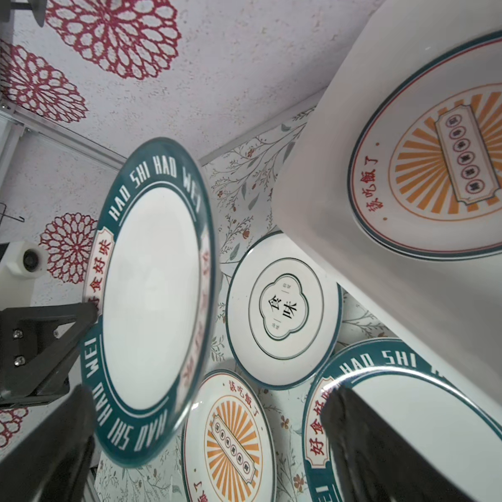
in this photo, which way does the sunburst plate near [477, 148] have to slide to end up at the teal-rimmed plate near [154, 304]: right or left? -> Left.
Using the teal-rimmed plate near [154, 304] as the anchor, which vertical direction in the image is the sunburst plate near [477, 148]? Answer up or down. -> Up.
